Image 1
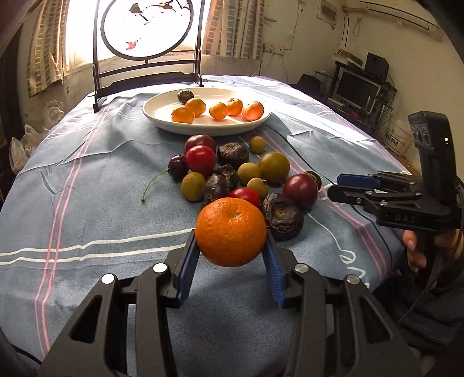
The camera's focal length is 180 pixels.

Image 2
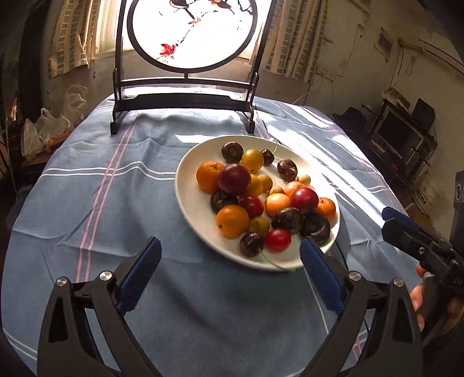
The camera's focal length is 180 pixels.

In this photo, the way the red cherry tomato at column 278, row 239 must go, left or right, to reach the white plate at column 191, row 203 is left.
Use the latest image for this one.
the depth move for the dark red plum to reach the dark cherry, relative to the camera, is farther
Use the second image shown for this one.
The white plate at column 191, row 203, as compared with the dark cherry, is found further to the left in the image.
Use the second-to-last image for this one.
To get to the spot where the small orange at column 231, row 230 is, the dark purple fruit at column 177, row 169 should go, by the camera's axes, 58 millimeters to the right, 45 millimeters down and 94 millimeters back.
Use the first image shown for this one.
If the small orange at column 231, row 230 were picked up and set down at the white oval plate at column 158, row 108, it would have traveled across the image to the left.
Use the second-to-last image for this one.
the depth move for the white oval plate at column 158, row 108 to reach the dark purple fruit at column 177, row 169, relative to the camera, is closer
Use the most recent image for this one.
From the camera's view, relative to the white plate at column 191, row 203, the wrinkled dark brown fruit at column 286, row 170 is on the right.
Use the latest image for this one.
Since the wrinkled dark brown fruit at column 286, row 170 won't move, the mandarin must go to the right in the image to meet it.
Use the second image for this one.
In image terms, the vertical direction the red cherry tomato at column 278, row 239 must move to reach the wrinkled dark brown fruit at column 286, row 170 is up.
